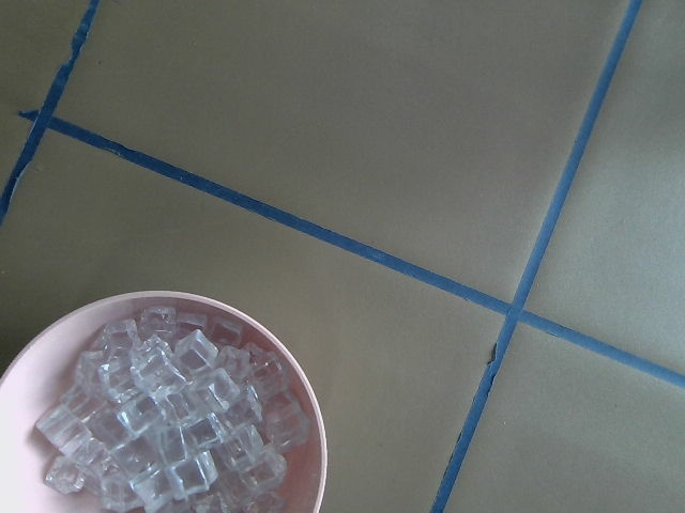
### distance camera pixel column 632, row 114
41.9 cm

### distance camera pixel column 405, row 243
40.2 cm

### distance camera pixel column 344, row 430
39.5 cm

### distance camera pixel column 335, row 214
39.9 cm

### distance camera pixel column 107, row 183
38.6 cm

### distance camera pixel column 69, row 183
38.4 cm

